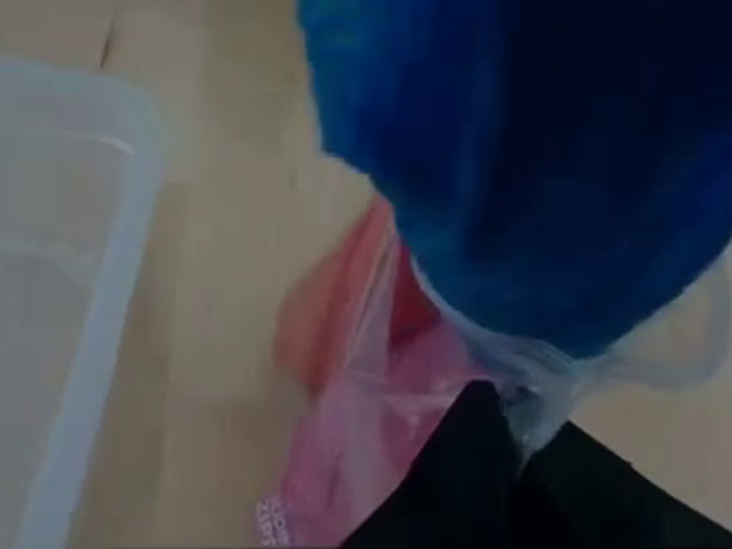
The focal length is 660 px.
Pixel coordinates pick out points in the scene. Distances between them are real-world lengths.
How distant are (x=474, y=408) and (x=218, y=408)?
0.158 m

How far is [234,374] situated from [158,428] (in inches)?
1.23

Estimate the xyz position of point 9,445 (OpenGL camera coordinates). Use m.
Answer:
(-0.111, -0.054, -0.215)

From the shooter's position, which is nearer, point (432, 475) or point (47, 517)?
point (432, 475)

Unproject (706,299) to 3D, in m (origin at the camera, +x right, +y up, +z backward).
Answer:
(0.166, -0.012, -0.300)

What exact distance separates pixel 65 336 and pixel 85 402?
0.089ft

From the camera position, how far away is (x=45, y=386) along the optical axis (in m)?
0.228

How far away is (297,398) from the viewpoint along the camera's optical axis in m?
0.239

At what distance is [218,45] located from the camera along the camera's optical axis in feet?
1.125

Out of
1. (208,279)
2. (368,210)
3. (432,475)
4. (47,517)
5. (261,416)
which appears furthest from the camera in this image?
(368,210)

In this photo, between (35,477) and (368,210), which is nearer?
(35,477)

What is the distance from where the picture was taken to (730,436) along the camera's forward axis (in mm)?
257

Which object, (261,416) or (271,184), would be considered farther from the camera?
(271,184)

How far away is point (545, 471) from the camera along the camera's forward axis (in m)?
0.073

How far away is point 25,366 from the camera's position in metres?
0.231

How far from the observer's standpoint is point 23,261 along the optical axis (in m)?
0.254

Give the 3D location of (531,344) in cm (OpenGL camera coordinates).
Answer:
(2.8, -1.2, -10.9)

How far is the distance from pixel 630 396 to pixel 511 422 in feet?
0.657

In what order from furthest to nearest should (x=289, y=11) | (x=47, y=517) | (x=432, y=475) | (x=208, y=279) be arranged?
(x=289, y=11) > (x=208, y=279) > (x=47, y=517) > (x=432, y=475)

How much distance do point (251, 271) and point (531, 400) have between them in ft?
0.616

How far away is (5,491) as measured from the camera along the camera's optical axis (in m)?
0.207

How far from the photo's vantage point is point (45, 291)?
0.248 metres

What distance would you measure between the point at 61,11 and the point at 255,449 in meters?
0.241
